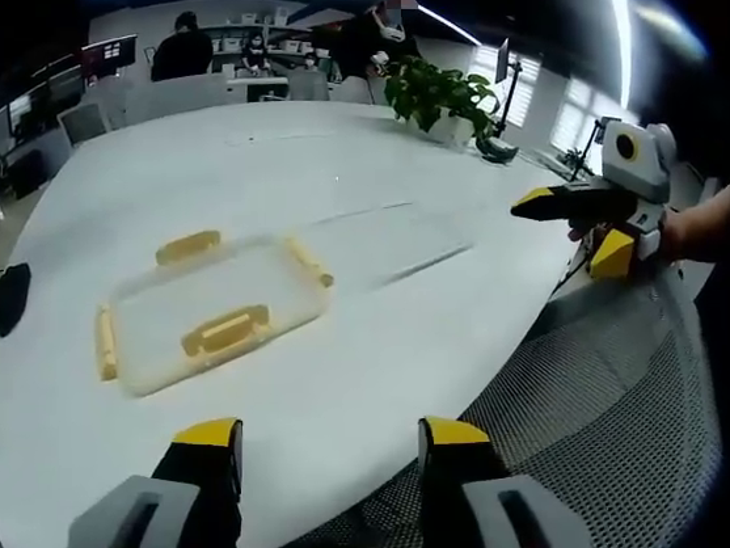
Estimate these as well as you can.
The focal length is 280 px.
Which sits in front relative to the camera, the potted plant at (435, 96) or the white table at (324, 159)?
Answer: The white table sits closer.
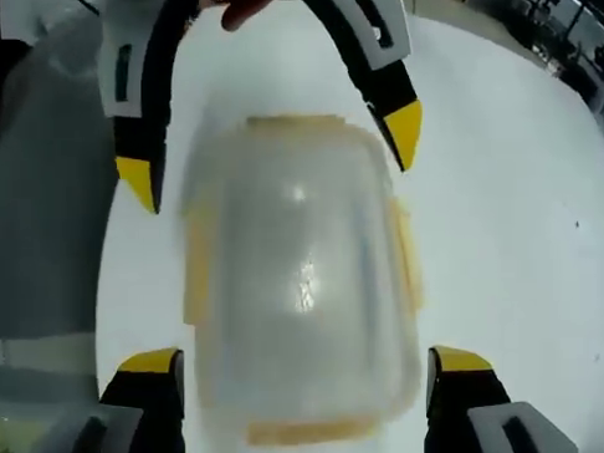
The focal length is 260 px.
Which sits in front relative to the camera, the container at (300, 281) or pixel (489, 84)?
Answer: The container at (300, 281) sits closer.
